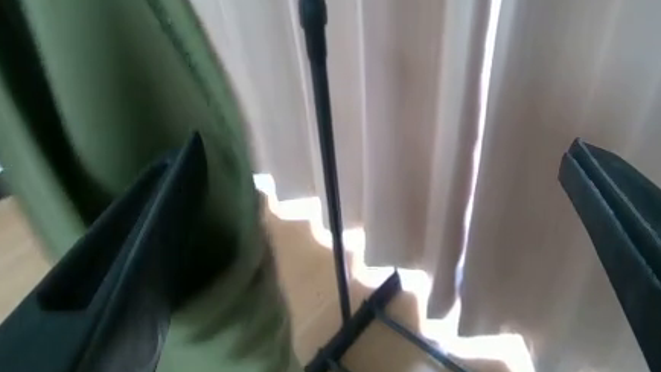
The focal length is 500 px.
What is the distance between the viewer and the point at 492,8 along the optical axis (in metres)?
0.568

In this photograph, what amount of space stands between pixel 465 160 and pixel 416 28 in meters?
0.229

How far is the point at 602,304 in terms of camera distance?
0.765 metres

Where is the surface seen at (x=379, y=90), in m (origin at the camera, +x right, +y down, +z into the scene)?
(0.081, -0.152, 0.784)

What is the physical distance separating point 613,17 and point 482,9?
0.147 metres

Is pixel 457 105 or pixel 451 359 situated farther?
pixel 451 359

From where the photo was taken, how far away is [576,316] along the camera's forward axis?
833 mm

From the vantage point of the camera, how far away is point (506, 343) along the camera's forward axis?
40.31 inches

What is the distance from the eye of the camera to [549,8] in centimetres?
52.1

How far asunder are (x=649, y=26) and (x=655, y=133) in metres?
0.129

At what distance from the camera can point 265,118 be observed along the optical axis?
3.463 ft

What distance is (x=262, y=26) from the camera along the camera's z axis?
859 mm

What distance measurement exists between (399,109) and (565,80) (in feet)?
0.900

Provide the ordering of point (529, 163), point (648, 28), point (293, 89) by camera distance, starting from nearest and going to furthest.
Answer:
point (648, 28) < point (529, 163) < point (293, 89)

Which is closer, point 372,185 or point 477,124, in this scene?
point 477,124

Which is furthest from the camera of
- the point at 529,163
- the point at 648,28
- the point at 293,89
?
the point at 293,89

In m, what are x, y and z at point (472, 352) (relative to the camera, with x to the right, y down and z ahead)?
(0.311, 0.362, 1.063)

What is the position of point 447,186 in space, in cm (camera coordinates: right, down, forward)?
(19.9, 0.1, 83.2)

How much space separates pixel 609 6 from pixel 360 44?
0.356m

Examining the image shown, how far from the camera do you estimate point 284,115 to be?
1.024 metres

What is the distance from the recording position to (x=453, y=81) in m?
0.678

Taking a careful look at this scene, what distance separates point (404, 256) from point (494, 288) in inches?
8.37
